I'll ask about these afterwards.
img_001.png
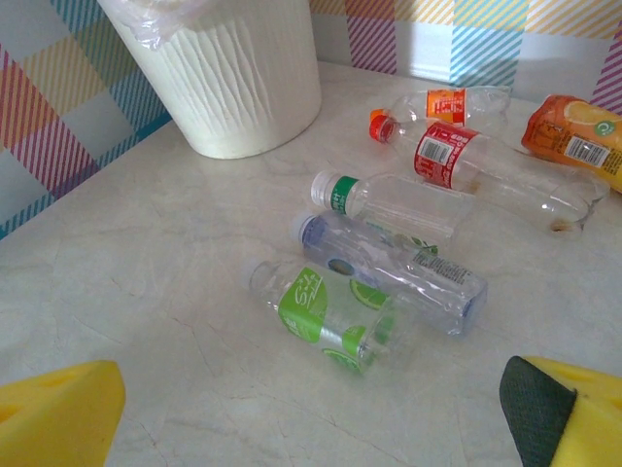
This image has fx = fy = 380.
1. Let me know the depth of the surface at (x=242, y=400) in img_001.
31.3 cm
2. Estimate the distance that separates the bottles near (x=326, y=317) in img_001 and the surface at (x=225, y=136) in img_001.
31.9 cm
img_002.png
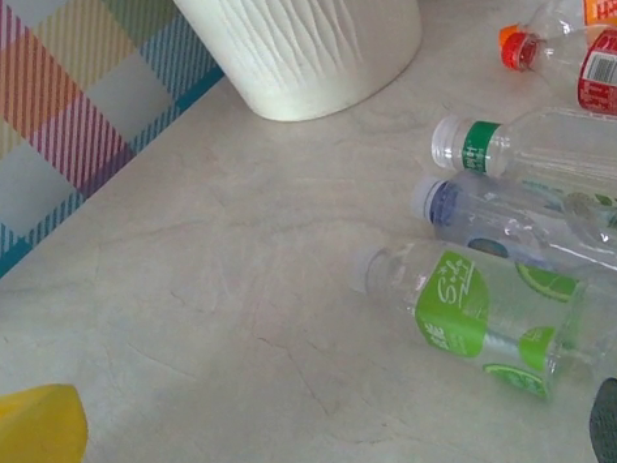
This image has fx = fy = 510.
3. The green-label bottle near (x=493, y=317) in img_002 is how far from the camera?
25.8 cm
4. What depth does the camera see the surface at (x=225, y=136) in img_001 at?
50.5 cm
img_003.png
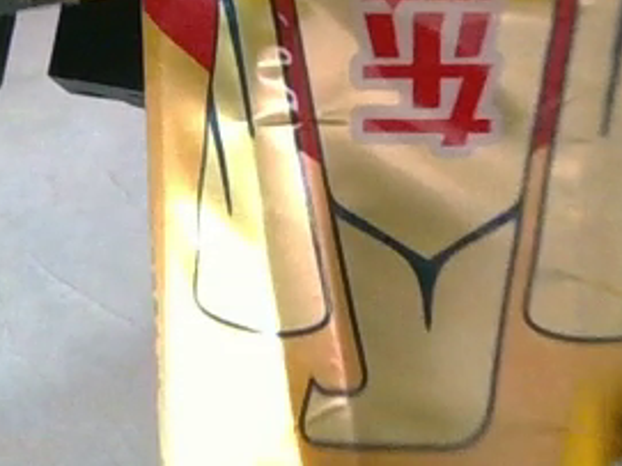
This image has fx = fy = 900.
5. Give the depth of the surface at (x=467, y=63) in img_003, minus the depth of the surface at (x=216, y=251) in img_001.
-34.6 cm
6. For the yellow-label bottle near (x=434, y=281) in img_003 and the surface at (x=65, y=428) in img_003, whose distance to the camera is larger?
The surface at (x=65, y=428) in img_003
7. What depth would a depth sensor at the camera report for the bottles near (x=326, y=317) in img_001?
28.1 cm
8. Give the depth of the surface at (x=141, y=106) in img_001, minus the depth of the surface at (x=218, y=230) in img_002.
20.0 cm
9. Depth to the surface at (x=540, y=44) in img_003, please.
8.3 cm
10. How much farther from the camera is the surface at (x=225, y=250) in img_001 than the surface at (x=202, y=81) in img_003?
34.1 cm
